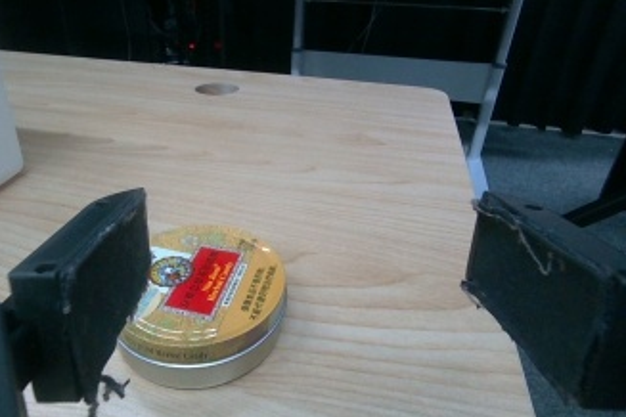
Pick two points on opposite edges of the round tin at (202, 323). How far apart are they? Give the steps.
Physical size ≈ 7.1 cm
Edges: (181, 387), (235, 227)
Size in the image = sqrt((235 - 181)^2 + (387 - 227)^2) = 169 px
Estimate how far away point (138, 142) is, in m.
0.33
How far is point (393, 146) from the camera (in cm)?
33.8
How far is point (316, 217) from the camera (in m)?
0.24
